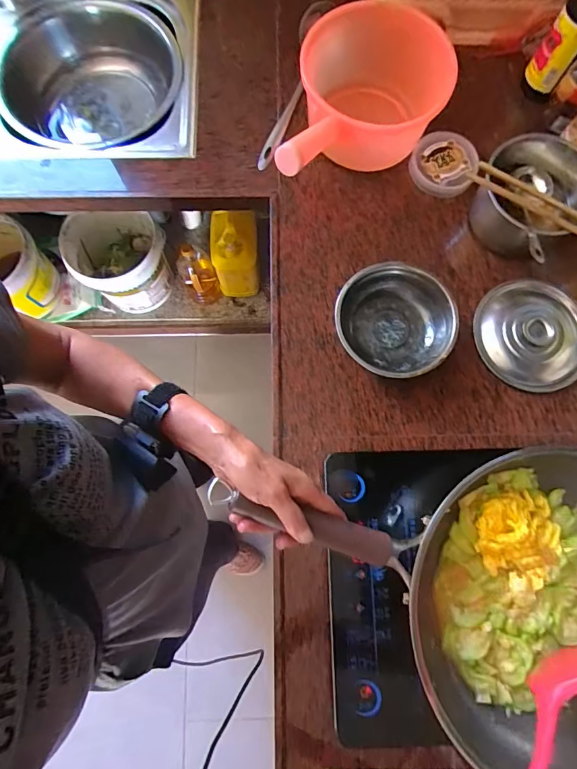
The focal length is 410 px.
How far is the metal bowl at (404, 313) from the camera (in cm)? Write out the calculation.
Edge pixels: (334, 320), (459, 320)
Physical size ≈ 17.5 cm
Size in the image = 459 - 334 = 125 px
Depth = focal length × physical size / size in the image = 410 × 17.5 / 125 = 57.4 cm
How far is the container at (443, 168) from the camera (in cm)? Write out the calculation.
Edge pixels: (408, 163), (478, 163)
Physical size ≈ 11.1 cm
Size in the image = 478 - 408 = 70 px
Depth = focal length × physical size / size in the image = 410 × 11.1 / 70 = 65.0 cm
